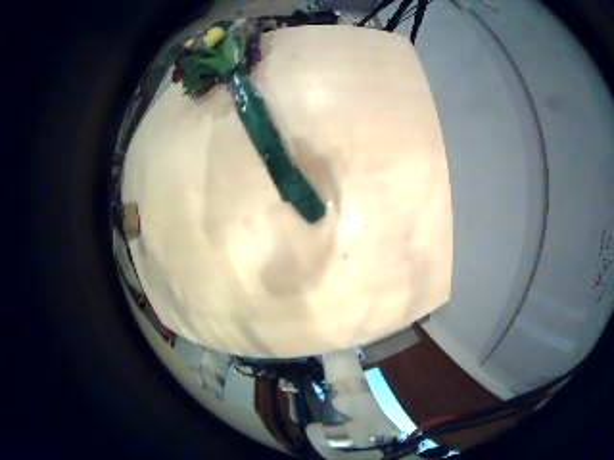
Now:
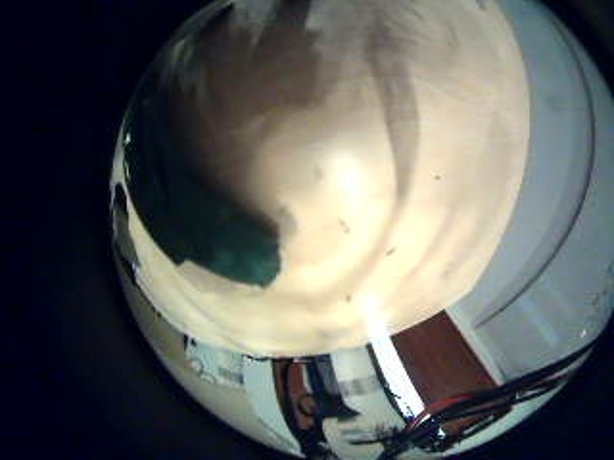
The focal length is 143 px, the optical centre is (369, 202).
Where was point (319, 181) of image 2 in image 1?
[341, 195]
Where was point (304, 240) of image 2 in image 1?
[333, 214]
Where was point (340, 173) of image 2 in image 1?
[346, 194]
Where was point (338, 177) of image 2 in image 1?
[346, 195]
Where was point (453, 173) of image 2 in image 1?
[383, 197]
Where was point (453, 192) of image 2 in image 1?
[385, 204]
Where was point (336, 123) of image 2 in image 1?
[346, 182]
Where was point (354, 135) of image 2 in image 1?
[350, 185]
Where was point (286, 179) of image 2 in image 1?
[332, 194]
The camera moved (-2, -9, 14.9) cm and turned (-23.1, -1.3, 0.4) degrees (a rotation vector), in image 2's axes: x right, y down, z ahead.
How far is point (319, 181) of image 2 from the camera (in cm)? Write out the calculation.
In image 1: (341, 195)
Lens distortion: small
With the camera's turn undone = (341, 195) rotated by (23.1, 1.3, -0.4) degrees = (341, 133)
Shift in y = 133 - 181 = -48 px
Pixels from centre = 133 - 202 = -69 px
Depth = (focal length * move down - pixels from centre * move ahead) / shift = (143 * (-9) - (-69) * 14.9) / (-48) = (-1287 - (-1028.1)) / (-48) = -258.9 / (-48) = 5.4 cm
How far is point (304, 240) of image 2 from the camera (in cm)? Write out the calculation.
In image 1: (333, 214)
Lens distortion: small
With the camera's turn undone = (333, 214) rotated by (23.1, 1.3, -0.4) degrees = (335, 155)
Shift in y = 155 - 240 = -85 px
Pixels from centre = 155 - 202 = -47 px
Depth = (focal length * move down - pixels from centre * move ahead) / shift = (143 * (-9) - (-47) * 14.9) / (-85) = (-1287 - (-700.3)) / (-85) = -586.7 / (-85) = 6.9 cm
